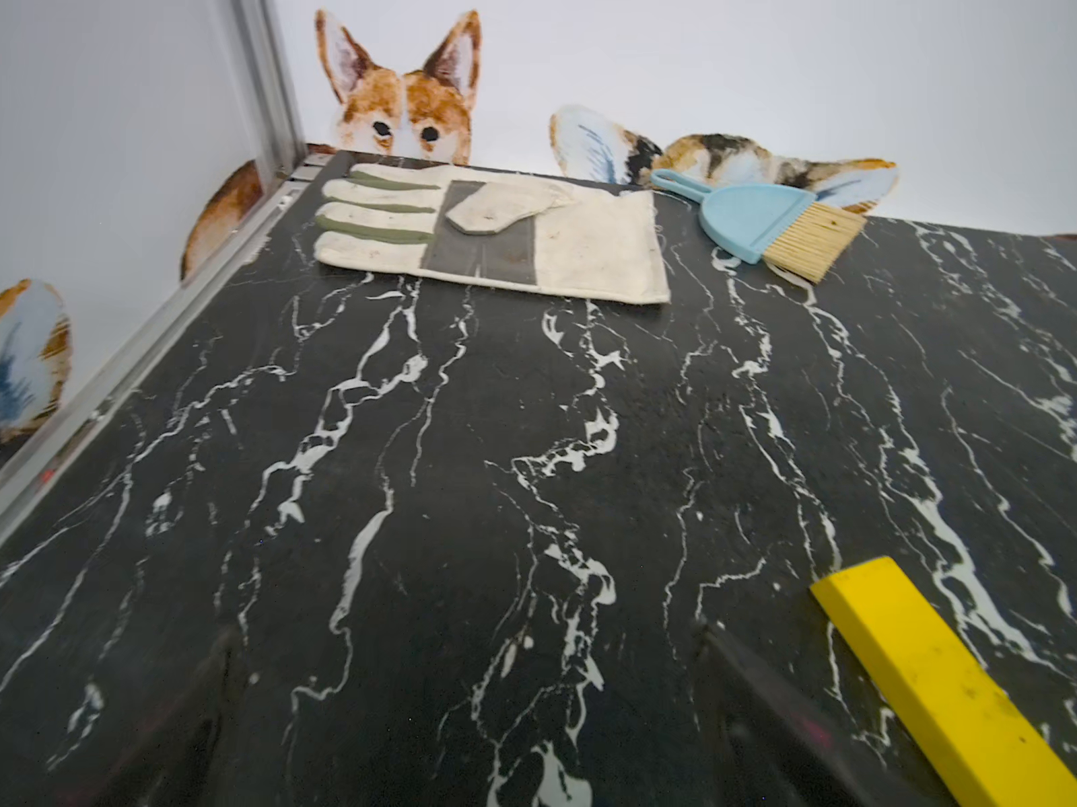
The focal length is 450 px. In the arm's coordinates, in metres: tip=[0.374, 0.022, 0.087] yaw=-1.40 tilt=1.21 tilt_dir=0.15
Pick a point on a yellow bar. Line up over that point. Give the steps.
Yellow bar: pixel (946, 685)
Where the gripper would land: (462, 718)
Gap right in the picture ~ 0.158 m
Gap up in the picture ~ 0.006 m
Picture right, in the arm's axes = (cos(yaw), sin(yaw)) = (cos(-1.40), sin(-1.40)) = (0.170, -0.985)
Picture up, in the arm's axes = (-sin(yaw), cos(yaw)) = (0.985, 0.170)
Move = gap right * picture right + gap up * picture up = 0.158 * (0.170, -0.985) + 0.006 * (0.985, 0.170) = (0.033, -0.155) m
New position = tip + move = (0.374, 0.022) + (0.033, -0.155) = (0.407, -0.133) m
Distance to move = sqrt(0.033**2 + (-0.155)**2) = 0.158 m
Already lined up (within 0.02 m)? 0.158 >= 0.02, so no
